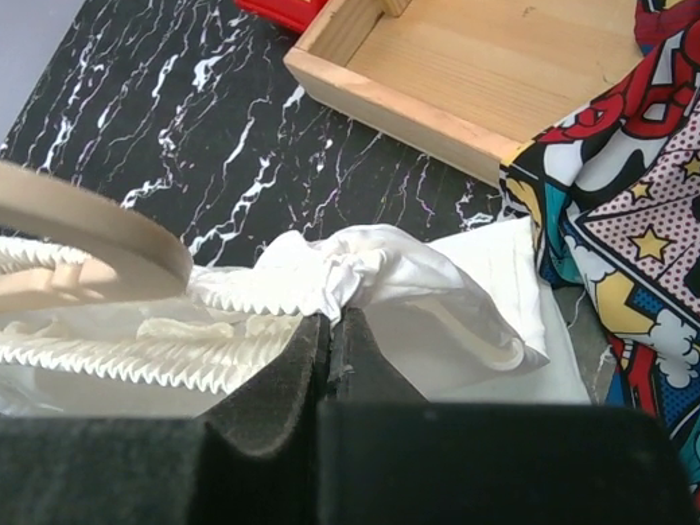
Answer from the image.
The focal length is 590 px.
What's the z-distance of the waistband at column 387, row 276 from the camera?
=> In this image, the depth of the waistband at column 387, row 276 is roughly 162 mm.
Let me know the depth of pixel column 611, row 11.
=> In this image, the depth of pixel column 611, row 11 is roughly 414 mm.
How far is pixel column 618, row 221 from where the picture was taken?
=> The depth of pixel column 618, row 221 is 312 mm.
